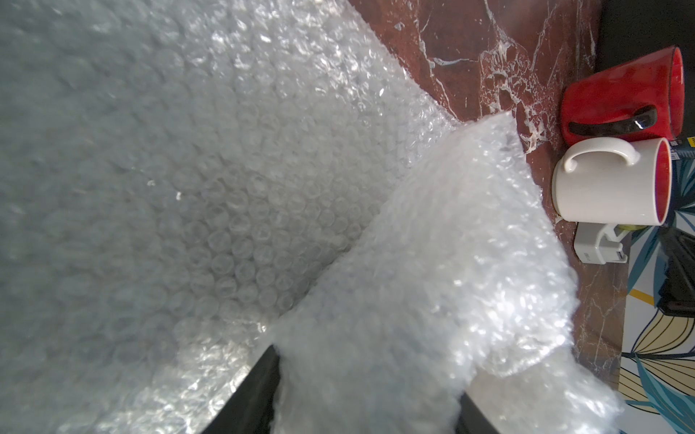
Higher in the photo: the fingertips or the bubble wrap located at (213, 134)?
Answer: the bubble wrap located at (213, 134)
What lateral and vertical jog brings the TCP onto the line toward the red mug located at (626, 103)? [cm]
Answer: 29.0 cm to the right, 7.3 cm up
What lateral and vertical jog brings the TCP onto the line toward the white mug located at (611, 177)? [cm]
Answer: 27.8 cm to the right, 0.8 cm up
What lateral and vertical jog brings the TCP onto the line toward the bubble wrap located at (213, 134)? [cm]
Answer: 5.5 cm to the left, 7.1 cm up
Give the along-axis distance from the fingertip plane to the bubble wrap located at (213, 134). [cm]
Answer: approximately 4.1 cm
